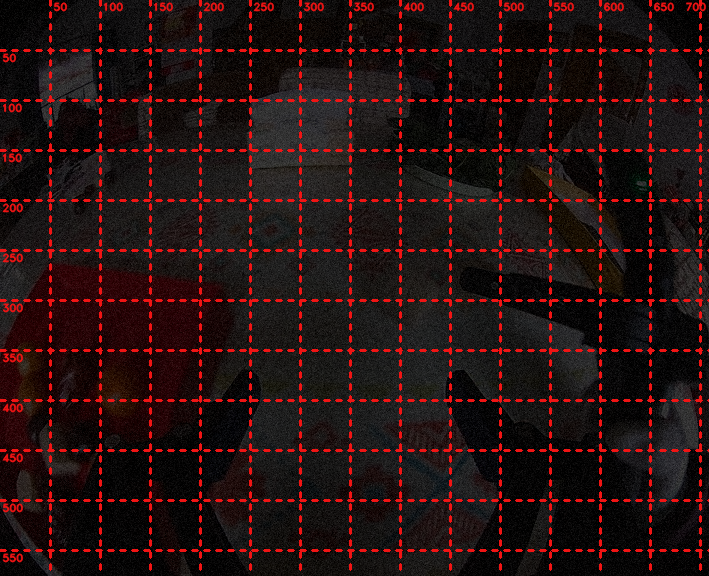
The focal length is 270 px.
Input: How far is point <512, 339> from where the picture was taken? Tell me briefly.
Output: About 7.5 inches.
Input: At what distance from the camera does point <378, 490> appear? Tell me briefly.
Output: 4.7 inches, roughly.
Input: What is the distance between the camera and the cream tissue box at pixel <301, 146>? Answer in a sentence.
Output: It's 12.0 inches away.
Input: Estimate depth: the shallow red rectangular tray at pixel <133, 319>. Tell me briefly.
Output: Depth: 6.3 inches.
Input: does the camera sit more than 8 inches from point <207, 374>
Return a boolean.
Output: false
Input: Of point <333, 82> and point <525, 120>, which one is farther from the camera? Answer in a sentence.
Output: That would be point <525, 120>.
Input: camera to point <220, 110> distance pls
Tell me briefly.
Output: Estimated at 23.8 inches.
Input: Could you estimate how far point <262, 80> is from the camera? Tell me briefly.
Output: Somewhere near 23.4 inches.
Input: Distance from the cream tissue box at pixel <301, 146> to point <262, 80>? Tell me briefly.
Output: Around 23.0 inches, point to point.
